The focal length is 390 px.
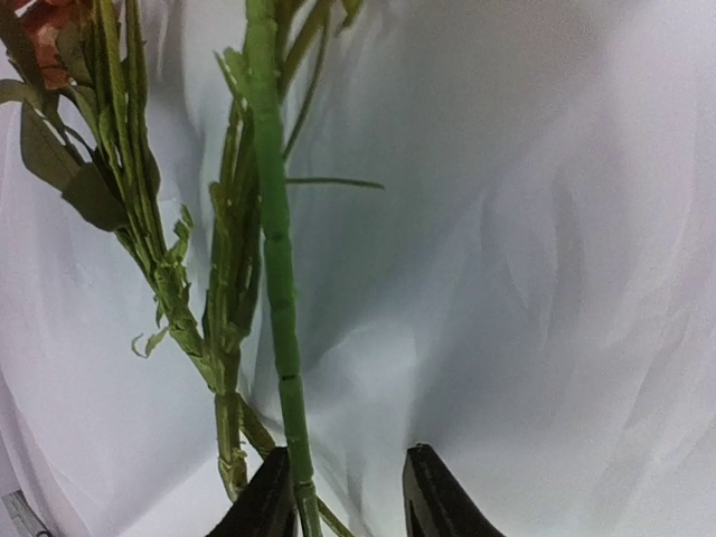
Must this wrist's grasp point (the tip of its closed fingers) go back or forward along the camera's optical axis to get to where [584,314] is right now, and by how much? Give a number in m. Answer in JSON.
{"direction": "back", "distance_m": 0.018}

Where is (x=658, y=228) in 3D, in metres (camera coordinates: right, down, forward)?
(0.069, -0.009, 0.067)

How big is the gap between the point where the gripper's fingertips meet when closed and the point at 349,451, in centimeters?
1.2

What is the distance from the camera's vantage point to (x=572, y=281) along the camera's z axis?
0.077m

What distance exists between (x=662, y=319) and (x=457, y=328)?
0.051 meters

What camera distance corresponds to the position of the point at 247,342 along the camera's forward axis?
11.0 cm

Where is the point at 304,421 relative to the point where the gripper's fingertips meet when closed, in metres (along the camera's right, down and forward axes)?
(-0.016, -0.005, 0.016)

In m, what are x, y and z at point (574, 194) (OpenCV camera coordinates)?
(0.050, -0.017, 0.074)

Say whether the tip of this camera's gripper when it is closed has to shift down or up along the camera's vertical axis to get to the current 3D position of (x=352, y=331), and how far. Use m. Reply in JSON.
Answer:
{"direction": "up", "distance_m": 0.035}

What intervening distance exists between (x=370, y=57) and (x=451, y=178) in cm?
3.8

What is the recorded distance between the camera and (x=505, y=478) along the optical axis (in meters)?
0.087

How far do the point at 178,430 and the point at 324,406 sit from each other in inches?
2.95

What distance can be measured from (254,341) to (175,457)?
0.276 feet

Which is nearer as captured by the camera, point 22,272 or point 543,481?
point 543,481

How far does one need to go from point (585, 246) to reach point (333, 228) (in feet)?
0.202

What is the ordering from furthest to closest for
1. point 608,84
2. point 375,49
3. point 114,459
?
point 114,459, point 375,49, point 608,84

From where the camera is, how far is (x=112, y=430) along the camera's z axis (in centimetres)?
16.5

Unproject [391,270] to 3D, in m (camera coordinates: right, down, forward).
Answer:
(0.010, 0.000, 0.094)

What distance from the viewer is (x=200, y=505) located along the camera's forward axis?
14.1 centimetres

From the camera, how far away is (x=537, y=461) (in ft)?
0.273

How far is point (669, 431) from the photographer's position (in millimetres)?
68

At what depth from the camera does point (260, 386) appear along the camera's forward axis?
0.111 metres

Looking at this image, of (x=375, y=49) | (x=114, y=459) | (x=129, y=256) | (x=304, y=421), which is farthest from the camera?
(x=114, y=459)

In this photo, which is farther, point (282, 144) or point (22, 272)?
point (22, 272)

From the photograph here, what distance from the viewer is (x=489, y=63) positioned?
3.07 inches

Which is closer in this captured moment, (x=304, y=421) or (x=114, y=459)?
(x=304, y=421)

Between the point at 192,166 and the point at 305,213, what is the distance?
0.156 ft
